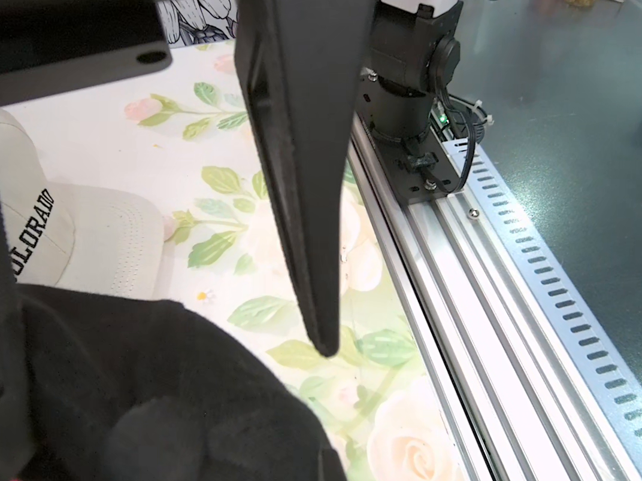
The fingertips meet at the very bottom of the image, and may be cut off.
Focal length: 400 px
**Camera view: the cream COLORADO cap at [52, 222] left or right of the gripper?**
left

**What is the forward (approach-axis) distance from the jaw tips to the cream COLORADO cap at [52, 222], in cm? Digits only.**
23.7

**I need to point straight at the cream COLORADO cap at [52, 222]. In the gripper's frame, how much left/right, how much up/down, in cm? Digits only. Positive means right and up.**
(-21.5, -4.9)

